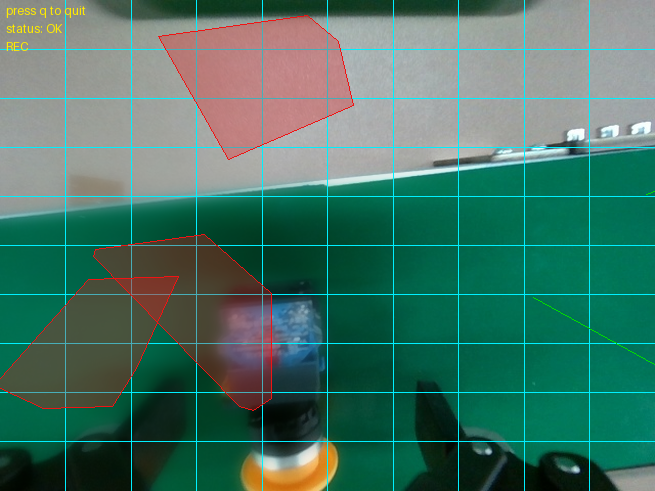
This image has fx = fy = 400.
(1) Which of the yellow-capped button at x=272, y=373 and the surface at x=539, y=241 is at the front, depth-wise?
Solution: Between the surface at x=539, y=241 and the yellow-capped button at x=272, y=373, the nearer to the camera turns out to be the yellow-capped button at x=272, y=373.
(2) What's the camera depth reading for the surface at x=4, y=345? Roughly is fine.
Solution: The depth of the surface at x=4, y=345 is 6 inches.
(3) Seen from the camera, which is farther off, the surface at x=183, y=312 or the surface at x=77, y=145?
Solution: Between the surface at x=183, y=312 and the surface at x=77, y=145, the one lying at greater depth is the surface at x=77, y=145.
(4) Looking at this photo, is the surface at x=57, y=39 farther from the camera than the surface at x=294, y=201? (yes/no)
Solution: yes
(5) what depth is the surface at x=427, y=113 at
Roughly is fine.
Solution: From the viewpoint of this photo, the surface at x=427, y=113 is 9 inches away.
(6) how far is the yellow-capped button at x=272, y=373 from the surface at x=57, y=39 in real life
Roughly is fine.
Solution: Straight-line distance, the surface at x=57, y=39 to the yellow-capped button at x=272, y=373: 8 inches.
